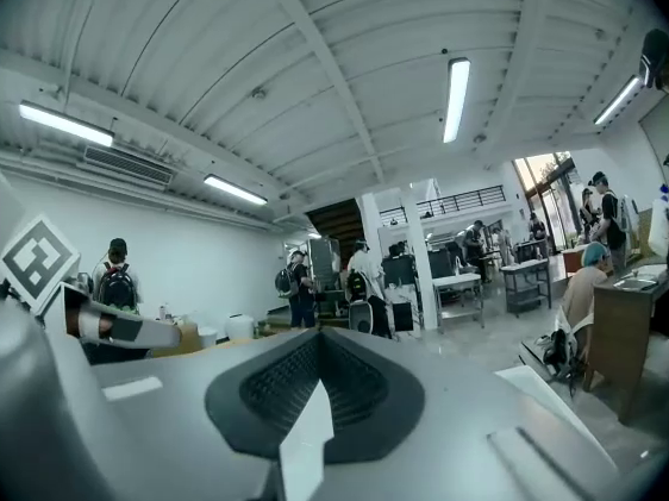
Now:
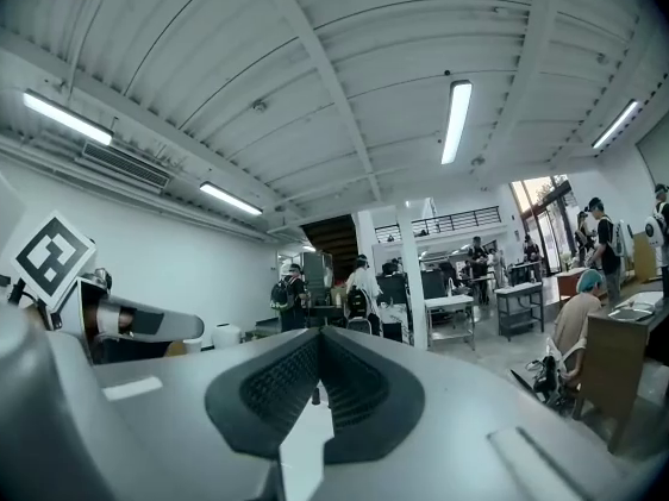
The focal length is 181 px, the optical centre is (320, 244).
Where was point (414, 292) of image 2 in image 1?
[422, 272]
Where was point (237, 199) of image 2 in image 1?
[241, 189]
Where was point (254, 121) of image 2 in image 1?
[254, 110]
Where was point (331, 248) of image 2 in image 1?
[338, 233]
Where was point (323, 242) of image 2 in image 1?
[329, 227]
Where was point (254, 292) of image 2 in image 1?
[261, 282]
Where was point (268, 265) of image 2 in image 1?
[275, 255]
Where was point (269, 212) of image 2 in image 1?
[274, 201]
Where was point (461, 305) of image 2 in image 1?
[469, 283]
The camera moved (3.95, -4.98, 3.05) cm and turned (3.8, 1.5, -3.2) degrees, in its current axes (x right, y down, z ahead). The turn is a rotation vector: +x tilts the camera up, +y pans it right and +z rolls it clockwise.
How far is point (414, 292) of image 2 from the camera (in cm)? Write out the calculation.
In image 1: (422, 272)
Lens distortion: too large to triangulate
Estimated depth ≈ 276.5 cm
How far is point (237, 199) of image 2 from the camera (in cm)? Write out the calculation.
In image 1: (241, 189)
Lens distortion: small
Without the rotation = (241, 189) rotated by (-3.8, -1.5, 3.2) degrees = (240, 197)
Parallax in x = 240 - 237 = 3 px, too small to triangulate
Estimated depth ≈ 266.5 cm
